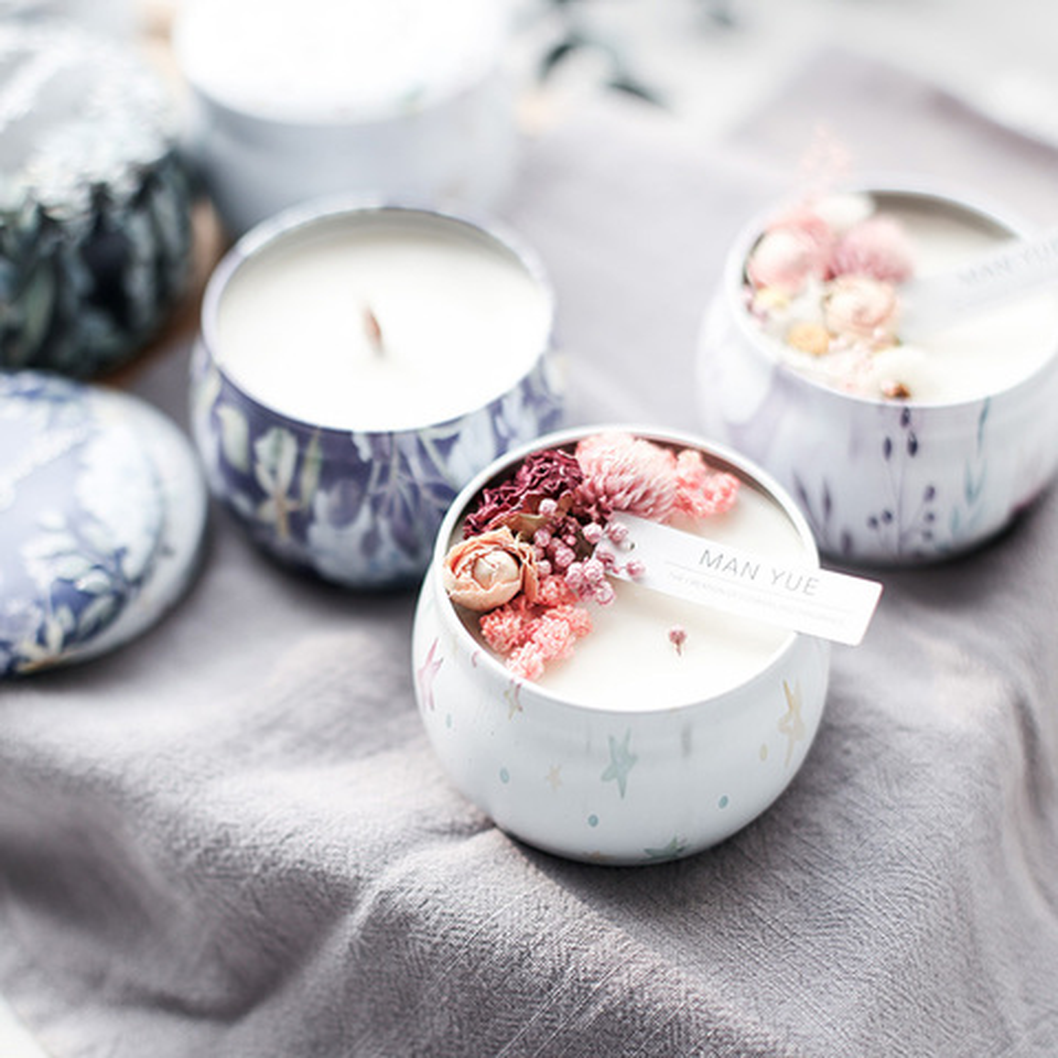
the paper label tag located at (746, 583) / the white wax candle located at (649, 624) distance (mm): 20
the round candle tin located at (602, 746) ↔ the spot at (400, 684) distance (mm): 89
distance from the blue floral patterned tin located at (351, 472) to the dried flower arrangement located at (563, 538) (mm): 53
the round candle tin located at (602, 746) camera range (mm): 350
